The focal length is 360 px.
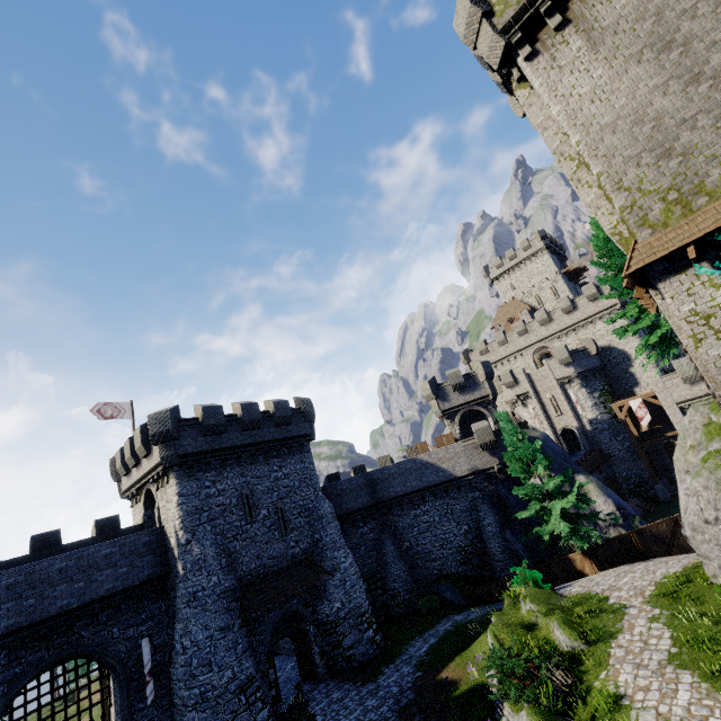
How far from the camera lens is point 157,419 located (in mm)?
20844

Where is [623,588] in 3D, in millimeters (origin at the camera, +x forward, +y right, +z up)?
(15547, 11344, -9838)

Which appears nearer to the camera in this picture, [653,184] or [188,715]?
[653,184]

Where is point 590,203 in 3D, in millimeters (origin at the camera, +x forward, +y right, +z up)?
(13758, 8792, 5998)

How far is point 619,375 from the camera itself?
137ft

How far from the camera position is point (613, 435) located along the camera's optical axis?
39.0 metres

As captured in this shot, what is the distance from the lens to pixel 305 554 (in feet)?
77.9

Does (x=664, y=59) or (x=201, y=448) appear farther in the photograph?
(x=201, y=448)

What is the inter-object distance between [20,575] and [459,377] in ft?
105

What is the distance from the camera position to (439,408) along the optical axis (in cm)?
3484

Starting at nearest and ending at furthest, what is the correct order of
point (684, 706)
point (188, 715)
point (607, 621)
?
point (684, 706)
point (607, 621)
point (188, 715)

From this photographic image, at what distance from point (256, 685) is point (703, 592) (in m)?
20.2

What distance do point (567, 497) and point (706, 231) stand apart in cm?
1737

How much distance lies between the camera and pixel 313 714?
18.0 metres

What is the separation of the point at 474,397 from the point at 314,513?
18.2 metres

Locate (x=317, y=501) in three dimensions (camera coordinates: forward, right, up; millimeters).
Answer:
(25906, -3117, -10160)

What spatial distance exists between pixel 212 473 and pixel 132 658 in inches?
376

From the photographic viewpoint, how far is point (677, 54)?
443 inches

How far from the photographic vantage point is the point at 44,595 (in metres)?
17.3

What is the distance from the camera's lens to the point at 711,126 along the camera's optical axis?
35.1 ft

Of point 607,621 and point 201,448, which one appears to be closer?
point 607,621

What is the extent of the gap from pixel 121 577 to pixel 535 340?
4800 cm

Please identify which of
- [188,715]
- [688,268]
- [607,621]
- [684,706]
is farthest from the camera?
[188,715]
